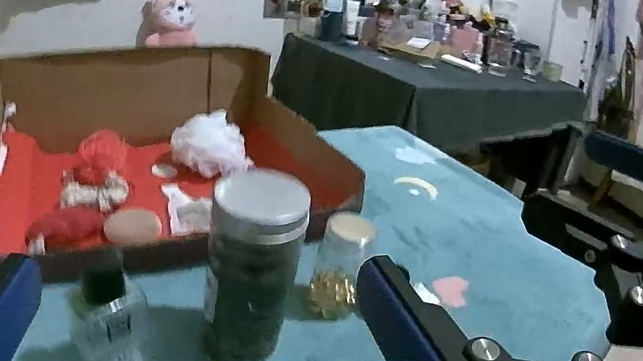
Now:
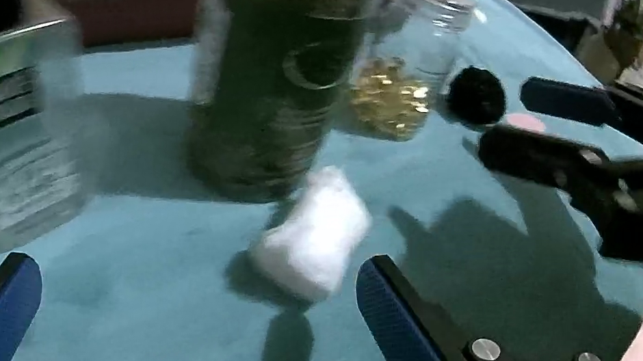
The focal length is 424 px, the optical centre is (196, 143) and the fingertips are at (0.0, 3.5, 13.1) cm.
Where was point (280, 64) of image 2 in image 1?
[247, 304]
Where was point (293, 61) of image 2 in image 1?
[253, 303]
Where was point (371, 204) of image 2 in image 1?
out of view
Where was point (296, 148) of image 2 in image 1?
[263, 339]
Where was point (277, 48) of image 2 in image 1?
[244, 297]
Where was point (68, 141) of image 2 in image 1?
[140, 342]
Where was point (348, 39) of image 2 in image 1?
[281, 289]
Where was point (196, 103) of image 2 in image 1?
[206, 318]
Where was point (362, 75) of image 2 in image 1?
[312, 282]
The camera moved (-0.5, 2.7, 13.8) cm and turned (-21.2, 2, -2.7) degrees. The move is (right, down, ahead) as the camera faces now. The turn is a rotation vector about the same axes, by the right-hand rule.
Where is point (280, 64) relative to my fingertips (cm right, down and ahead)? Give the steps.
Match in image 1: (247, 304)
Lens distortion: too large to triangulate
Depth by eye ~ 12.0 cm
Right of the camera = (x - centre x) * depth / focal length = (280 - 196) * 12.0 / 424 = 2.4 cm
Down from the camera = (y - centre y) * depth / focal length = (64 - 143) * 12.0 / 424 = -2.2 cm
From the fingertips = (right, down, depth) - fingertips = (2.4, -2.2, 12.0) - (0.0, 3.5, 13.1) = (2.4, -5.7, -1.1) cm
Between the fingers? no
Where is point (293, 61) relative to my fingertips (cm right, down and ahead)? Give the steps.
Match in image 1: (253, 303)
Lens distortion: too large to triangulate
Depth by eye ~ 11.9 cm
Right of the camera = (x - centre x) * depth / focal length = (293 - 196) * 11.9 / 424 = 2.7 cm
Down from the camera = (y - centre y) * depth / focal length = (61 - 143) * 11.9 / 424 = -2.3 cm
From the fingertips = (right, down, depth) - fingertips = (2.7, -2.3, 11.9) - (0.0, 3.5, 13.1) = (2.7, -5.8, -1.2) cm
Between the fingers? no
